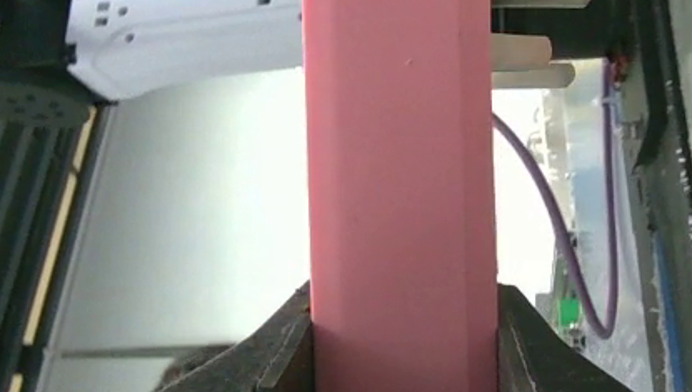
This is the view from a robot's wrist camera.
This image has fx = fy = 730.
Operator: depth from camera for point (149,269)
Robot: 3532 millimeters
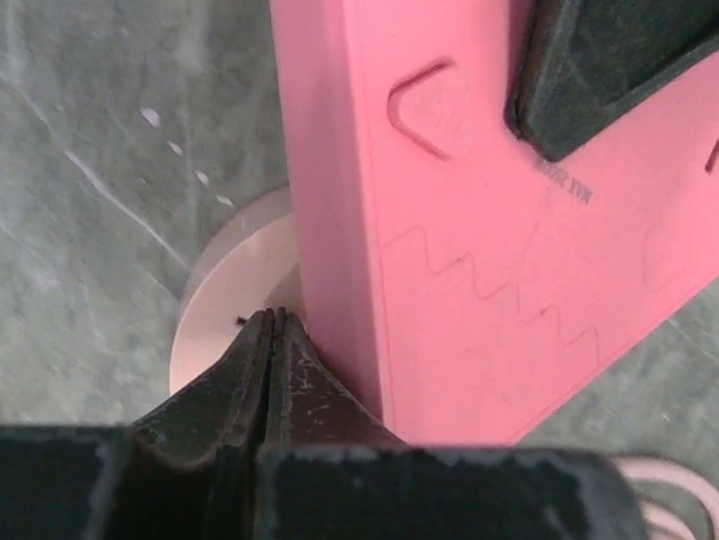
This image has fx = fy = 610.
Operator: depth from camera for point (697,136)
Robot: 134 millimeters
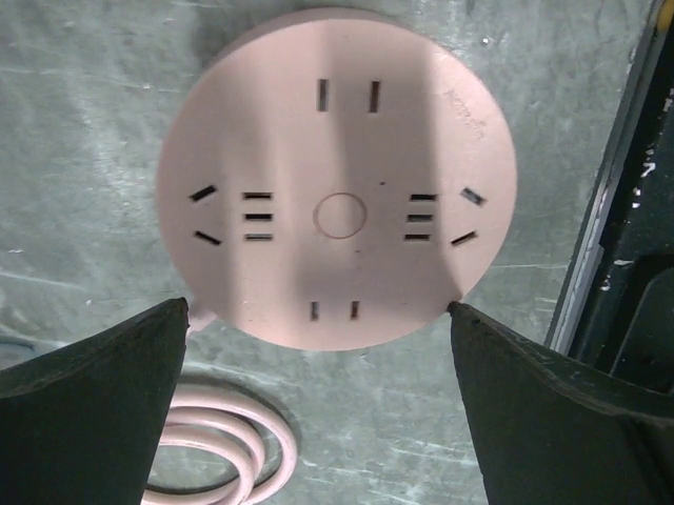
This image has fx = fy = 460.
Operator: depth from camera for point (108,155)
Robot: 141 millimeters
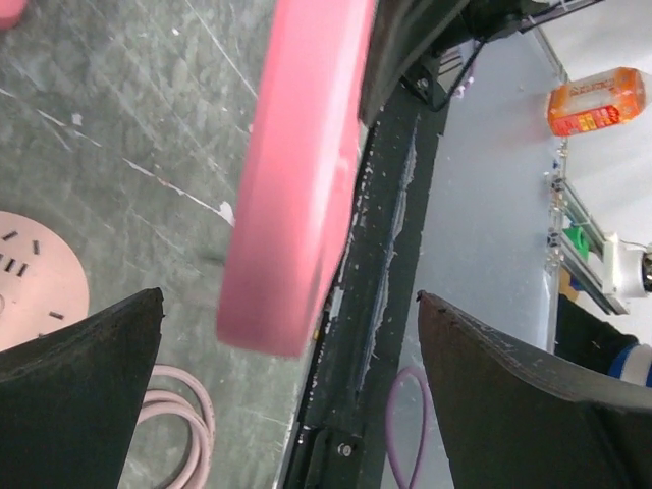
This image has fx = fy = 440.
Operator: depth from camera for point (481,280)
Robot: 653 millimeters
